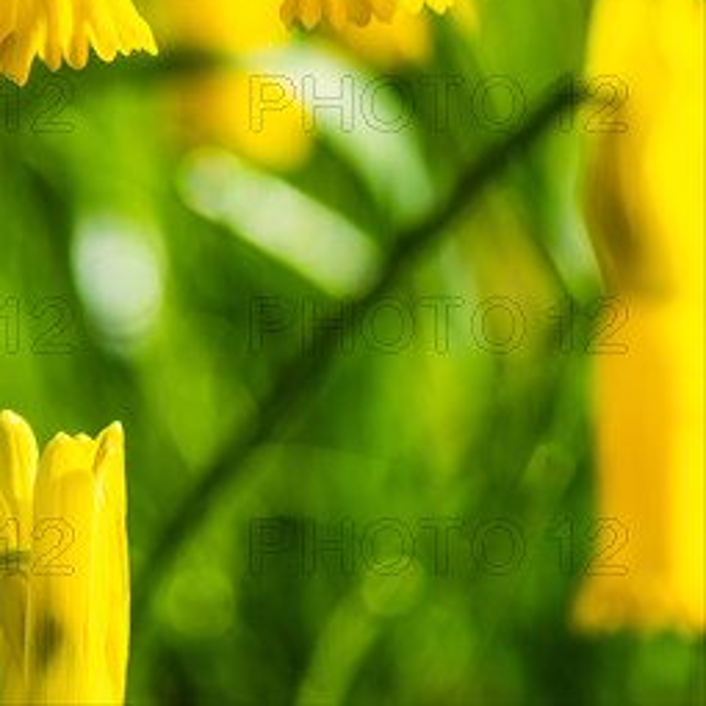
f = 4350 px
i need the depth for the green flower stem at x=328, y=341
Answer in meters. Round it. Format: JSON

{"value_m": 0.28}

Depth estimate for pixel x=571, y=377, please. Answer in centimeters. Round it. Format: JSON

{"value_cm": 37}

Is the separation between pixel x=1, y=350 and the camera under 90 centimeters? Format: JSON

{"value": true}

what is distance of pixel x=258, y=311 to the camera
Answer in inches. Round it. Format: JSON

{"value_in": 15}

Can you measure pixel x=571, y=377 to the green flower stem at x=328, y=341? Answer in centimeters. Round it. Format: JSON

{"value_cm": 9}

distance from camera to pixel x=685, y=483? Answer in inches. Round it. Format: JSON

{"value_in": 12}

